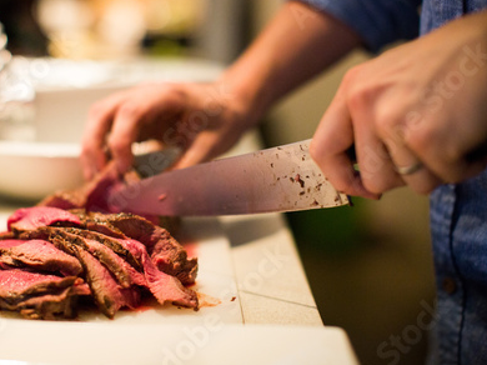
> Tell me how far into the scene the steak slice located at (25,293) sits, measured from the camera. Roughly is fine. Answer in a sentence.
The depth is 0.47 m.
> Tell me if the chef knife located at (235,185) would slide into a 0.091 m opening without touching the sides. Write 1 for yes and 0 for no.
1
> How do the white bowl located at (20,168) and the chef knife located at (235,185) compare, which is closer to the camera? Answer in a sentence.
The chef knife is nearer.
